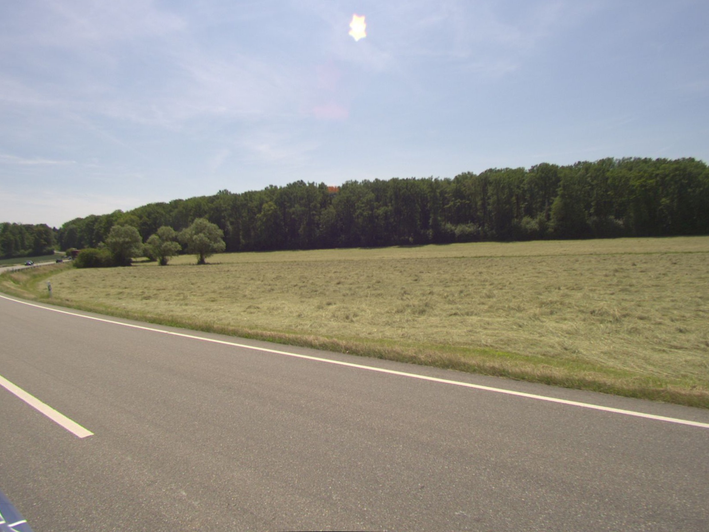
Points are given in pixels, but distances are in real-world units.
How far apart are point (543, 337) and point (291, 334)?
678 cm

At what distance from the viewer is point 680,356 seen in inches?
397

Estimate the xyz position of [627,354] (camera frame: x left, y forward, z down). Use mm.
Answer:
(-6081, 10208, 1932)

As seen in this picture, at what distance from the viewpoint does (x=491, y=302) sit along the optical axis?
20508mm

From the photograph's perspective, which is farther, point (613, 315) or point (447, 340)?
point (613, 315)

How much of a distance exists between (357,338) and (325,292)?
1706 cm

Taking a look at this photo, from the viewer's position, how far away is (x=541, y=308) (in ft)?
60.6

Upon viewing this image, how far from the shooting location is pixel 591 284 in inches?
1076

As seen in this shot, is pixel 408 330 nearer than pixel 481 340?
No

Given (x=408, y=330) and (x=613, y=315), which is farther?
(x=613, y=315)

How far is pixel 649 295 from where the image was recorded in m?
22.0

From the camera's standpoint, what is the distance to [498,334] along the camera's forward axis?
1244 centimetres

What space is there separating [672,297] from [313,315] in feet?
52.8

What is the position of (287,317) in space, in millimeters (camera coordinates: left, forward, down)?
(2861, 18758, 2124)

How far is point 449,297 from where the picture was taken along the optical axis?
73.1ft

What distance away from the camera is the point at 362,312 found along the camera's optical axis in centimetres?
1885

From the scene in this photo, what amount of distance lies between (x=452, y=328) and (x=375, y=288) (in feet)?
54.7

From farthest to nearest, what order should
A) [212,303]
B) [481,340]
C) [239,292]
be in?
[239,292], [212,303], [481,340]

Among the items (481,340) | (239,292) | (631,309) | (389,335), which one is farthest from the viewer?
(239,292)

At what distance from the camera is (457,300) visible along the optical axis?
71.6ft

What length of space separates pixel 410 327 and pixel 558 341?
16.6 feet

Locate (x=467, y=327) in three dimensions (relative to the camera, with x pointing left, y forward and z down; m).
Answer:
(-3.49, 13.96, 1.86)

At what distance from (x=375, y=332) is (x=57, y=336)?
887 cm
